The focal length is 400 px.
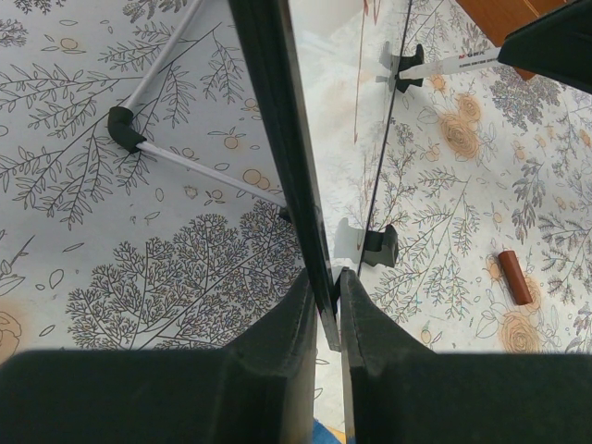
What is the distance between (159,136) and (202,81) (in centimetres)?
4.8

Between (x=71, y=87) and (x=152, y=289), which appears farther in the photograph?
(x=71, y=87)

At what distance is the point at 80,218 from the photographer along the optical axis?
7.67 inches

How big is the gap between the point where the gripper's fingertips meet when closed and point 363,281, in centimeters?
9.8

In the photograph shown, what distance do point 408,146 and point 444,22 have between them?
179 mm

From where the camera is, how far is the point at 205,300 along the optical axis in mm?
202

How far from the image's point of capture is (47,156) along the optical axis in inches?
7.85

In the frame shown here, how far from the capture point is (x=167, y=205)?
0.213m

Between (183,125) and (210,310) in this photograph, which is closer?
(210,310)

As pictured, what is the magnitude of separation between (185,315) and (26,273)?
6.8 centimetres

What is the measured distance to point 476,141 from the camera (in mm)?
338

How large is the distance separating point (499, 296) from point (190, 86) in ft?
0.841

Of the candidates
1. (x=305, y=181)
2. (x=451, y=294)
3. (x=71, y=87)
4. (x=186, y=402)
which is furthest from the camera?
(x=451, y=294)

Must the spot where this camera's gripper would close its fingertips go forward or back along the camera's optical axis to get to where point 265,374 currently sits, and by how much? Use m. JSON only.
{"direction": "back", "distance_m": 0.106}

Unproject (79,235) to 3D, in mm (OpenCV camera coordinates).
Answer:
(-99, 6, 192)

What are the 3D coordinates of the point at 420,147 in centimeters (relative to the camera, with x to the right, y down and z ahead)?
(9.8, -5.9, 30.6)

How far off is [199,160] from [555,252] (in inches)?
11.96

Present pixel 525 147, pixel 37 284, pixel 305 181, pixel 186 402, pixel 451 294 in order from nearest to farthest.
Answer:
pixel 186 402 < pixel 305 181 < pixel 37 284 < pixel 451 294 < pixel 525 147

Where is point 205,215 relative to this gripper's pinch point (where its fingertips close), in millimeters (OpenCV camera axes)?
(-61, -23, 70)

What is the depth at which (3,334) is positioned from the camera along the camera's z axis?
16.8cm

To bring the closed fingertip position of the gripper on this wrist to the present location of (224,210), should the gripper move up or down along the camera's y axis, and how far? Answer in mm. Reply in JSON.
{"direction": "up", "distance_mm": 27}

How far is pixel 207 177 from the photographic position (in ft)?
0.745

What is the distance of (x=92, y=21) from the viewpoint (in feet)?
0.771

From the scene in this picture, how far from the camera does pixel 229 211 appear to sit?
22.5cm

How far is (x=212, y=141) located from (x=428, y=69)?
0.469ft

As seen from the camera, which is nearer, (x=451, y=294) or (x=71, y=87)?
(x=71, y=87)

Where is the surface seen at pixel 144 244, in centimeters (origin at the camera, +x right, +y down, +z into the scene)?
(-7.3, 1.1, 20.1)
